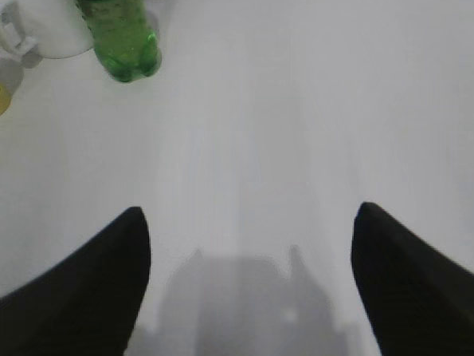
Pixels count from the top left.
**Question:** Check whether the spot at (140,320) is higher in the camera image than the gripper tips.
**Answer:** no

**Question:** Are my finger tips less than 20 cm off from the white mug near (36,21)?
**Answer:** no

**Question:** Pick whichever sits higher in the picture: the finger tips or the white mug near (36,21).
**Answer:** the white mug near (36,21)

